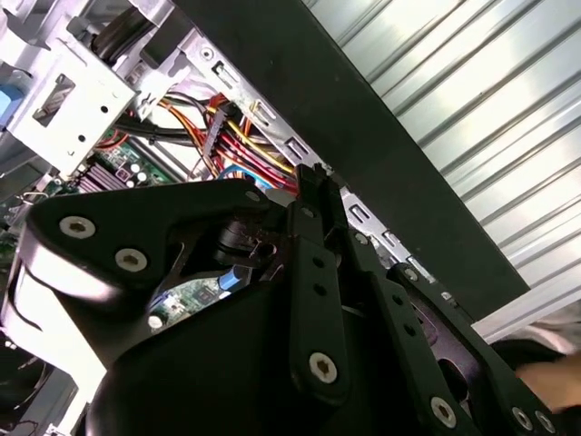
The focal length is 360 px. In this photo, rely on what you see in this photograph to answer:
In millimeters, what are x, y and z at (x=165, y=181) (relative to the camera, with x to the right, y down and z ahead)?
(-118, -34, 342)

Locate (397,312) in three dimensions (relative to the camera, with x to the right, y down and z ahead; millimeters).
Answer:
(27, 24, 89)

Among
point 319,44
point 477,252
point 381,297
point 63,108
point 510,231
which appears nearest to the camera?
point 381,297

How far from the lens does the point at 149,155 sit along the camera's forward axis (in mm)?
339

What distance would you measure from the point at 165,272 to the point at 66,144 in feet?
0.446

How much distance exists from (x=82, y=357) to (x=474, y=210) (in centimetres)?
38.8

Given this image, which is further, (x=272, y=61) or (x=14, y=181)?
(x=14, y=181)

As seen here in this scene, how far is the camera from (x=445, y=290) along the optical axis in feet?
0.681

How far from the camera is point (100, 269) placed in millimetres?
68

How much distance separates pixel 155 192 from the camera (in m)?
0.095

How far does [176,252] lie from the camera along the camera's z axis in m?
0.097

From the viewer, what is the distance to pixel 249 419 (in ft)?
0.193

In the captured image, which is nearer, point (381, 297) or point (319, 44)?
point (381, 297)

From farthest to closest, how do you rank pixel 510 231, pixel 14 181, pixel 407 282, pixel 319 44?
pixel 510 231, pixel 14 181, pixel 319 44, pixel 407 282

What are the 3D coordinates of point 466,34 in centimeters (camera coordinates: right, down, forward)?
(14.6, -15.0, 29.4)

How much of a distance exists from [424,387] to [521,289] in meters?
0.167

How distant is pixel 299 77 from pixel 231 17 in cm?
3.4

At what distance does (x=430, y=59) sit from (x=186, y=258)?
0.290 meters

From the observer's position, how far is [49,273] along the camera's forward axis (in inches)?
2.70

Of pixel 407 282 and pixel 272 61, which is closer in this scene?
pixel 407 282

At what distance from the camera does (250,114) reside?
0.523 ft

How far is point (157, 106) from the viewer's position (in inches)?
12.69

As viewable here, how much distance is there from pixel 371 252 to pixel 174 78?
0.204 m
